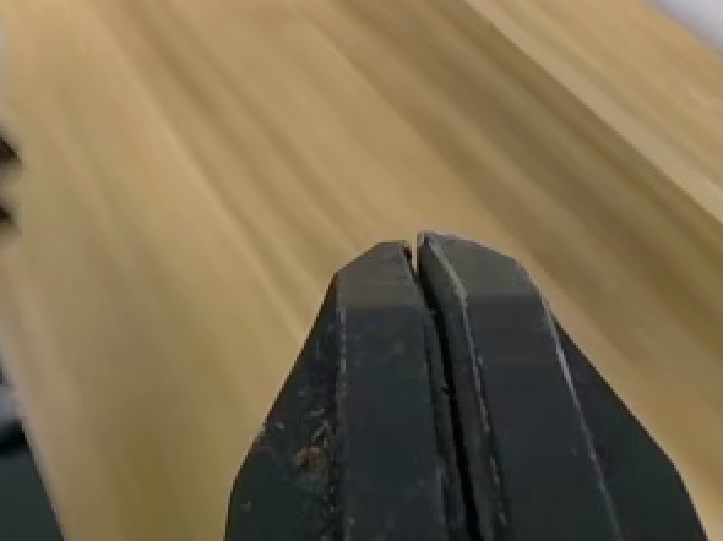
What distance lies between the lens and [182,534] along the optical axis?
1.015 ft

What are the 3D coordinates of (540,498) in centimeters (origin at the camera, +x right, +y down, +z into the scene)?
(1.1, 1.5, 6.4)

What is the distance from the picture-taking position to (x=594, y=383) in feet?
0.243

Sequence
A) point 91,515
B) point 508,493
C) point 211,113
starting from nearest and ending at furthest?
point 508,493
point 91,515
point 211,113

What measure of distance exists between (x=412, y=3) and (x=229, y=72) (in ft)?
0.286

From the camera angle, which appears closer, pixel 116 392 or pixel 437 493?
pixel 437 493

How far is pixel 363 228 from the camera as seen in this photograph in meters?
0.358

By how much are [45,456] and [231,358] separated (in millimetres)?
71

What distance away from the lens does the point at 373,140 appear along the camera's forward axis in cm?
37.9

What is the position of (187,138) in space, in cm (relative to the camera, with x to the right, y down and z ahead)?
(-7.3, -5.6, 39.9)

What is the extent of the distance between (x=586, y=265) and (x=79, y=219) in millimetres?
200

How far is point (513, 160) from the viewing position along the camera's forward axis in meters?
0.363

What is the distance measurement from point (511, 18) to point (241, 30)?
0.122 m

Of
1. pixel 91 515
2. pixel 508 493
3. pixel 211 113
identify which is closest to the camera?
pixel 508 493

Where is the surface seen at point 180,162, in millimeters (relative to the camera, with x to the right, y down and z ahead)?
(-75, -44, 392)

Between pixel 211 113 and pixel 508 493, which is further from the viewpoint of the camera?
pixel 211 113

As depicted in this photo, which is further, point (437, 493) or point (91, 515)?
point (91, 515)

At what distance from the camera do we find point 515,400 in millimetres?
70

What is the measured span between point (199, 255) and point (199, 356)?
0.043 m

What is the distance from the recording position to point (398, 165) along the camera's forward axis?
0.372 m

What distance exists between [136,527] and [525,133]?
0.199 meters

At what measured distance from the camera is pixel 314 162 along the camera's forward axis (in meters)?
0.378

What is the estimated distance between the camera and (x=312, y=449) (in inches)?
2.73
